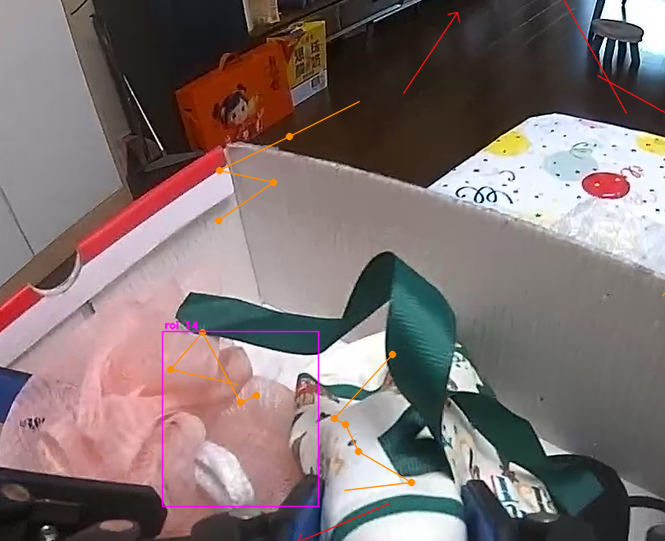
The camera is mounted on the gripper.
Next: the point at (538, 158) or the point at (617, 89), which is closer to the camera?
It's the point at (538, 158).
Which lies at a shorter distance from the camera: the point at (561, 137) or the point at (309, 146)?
The point at (561, 137), I think.
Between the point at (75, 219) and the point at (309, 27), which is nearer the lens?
The point at (75, 219) is nearer the lens.
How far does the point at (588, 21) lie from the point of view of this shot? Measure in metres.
Looks like 3.05 m.
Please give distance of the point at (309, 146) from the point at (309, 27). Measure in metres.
Approximately 0.60 m.
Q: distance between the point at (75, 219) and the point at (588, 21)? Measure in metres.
It's about 2.93 m.
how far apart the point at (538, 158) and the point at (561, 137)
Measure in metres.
That's roughly 0.05 m.
